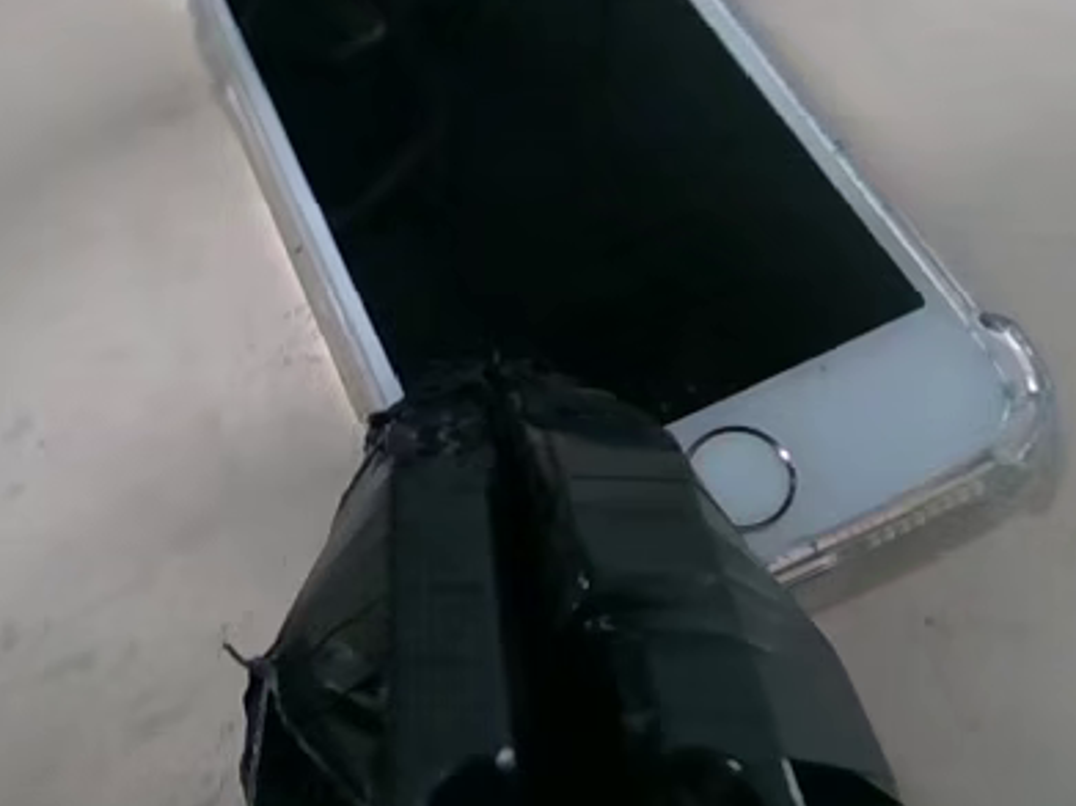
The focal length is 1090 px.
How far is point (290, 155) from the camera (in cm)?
11.7
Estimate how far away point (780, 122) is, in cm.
10.9
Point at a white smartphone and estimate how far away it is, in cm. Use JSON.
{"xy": [755, 279], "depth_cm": 10.2}
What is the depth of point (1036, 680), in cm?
8.4
